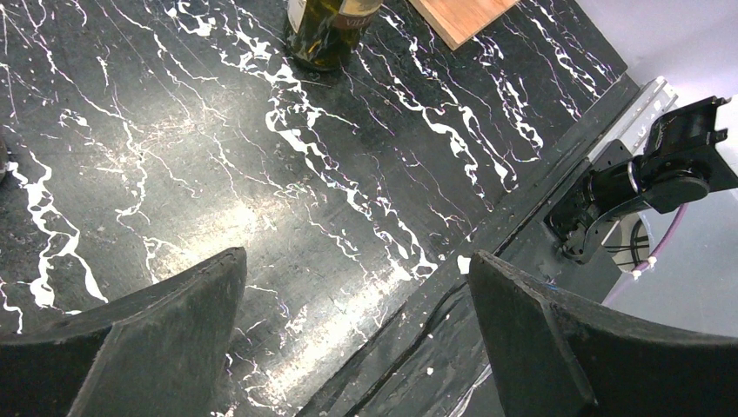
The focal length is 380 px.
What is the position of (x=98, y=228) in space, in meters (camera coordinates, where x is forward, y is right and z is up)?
(0.276, -0.195, -0.012)

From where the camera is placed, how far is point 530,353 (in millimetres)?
96

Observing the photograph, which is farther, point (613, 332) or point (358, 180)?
point (358, 180)

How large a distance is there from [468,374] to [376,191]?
0.637ft

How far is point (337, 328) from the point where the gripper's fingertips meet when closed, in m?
0.19

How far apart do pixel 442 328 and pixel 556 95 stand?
36.1cm

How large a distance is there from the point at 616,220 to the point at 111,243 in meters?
0.53

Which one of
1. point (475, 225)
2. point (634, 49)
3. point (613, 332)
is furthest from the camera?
point (634, 49)

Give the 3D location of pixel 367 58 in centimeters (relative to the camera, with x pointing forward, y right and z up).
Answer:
(40.8, 0.6, 16.7)

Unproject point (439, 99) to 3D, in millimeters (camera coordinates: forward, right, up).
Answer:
(428, 87, 129)

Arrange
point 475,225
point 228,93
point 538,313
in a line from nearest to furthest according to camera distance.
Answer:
1. point 538,313
2. point 228,93
3. point 475,225

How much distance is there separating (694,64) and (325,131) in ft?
1.92

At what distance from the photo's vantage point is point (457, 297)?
0.37 m

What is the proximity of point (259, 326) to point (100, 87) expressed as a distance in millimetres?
233

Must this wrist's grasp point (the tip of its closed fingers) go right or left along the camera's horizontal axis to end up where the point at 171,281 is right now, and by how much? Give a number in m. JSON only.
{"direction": "left", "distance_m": 0.051}

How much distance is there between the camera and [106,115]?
29.8 cm

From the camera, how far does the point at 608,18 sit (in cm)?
58.4

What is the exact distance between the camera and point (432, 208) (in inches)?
15.16

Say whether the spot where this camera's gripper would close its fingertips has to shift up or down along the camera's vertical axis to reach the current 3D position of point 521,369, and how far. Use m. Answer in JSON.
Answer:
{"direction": "down", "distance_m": 0.025}

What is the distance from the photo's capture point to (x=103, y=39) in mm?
314

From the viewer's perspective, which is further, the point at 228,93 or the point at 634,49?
the point at 634,49

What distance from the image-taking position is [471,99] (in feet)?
1.46

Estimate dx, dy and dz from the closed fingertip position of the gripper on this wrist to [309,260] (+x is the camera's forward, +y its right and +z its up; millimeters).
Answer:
(176, -43, -24)

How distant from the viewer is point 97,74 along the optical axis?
305 millimetres

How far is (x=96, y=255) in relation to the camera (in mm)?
271

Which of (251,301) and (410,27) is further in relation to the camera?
(410,27)

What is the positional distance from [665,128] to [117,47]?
518mm
